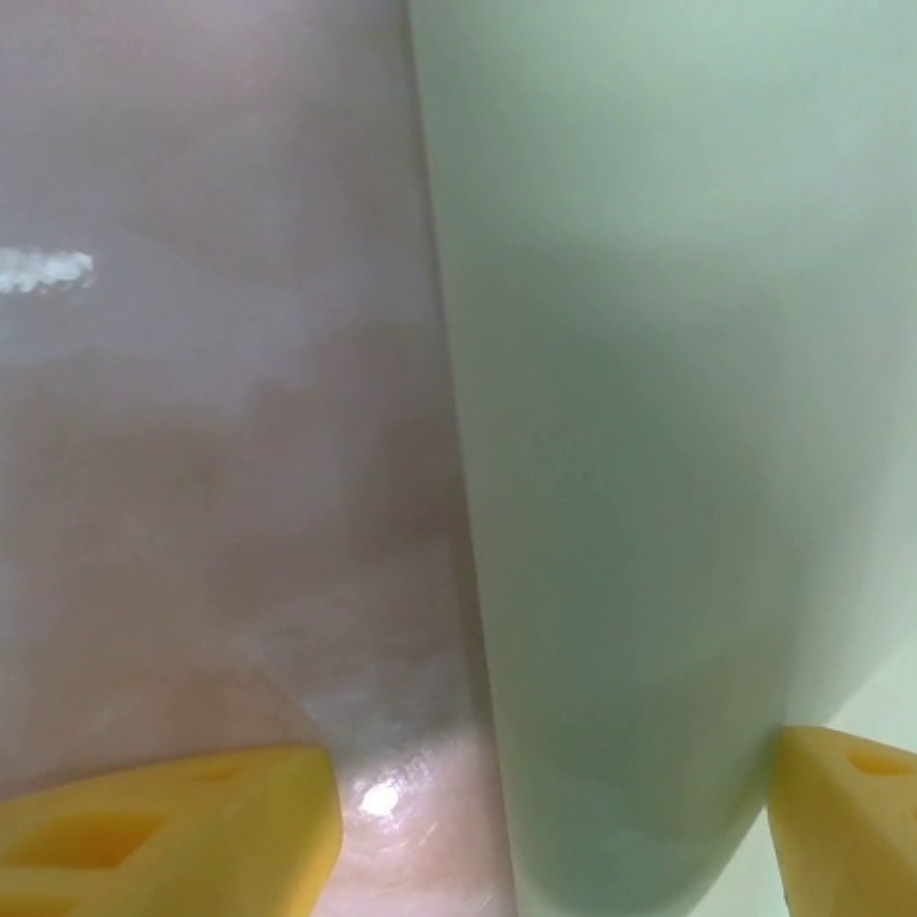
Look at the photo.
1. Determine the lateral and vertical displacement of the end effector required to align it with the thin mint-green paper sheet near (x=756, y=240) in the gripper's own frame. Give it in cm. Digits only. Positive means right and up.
2.2, 5.9
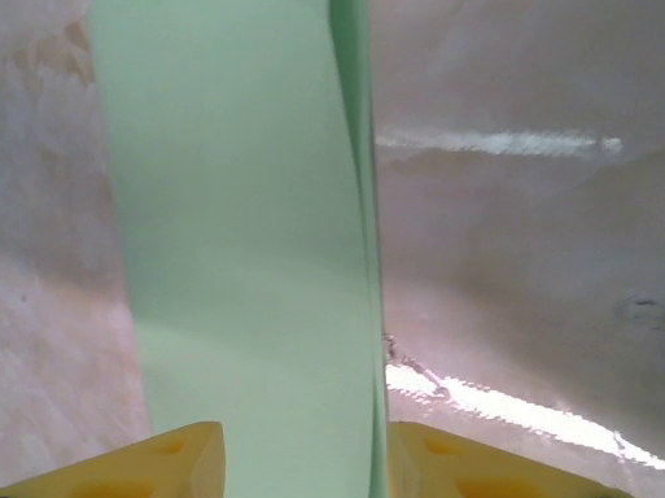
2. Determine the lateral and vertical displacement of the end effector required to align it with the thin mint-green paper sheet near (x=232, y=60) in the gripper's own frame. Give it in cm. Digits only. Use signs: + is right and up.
-1.9, 6.0
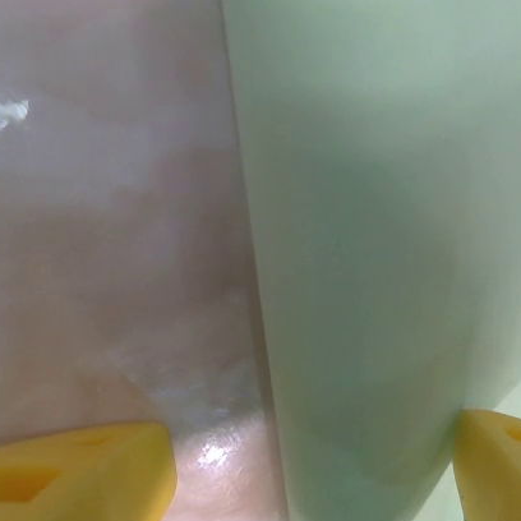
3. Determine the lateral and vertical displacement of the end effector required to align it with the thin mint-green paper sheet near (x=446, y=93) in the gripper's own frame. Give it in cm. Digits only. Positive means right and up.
2.1, 5.9
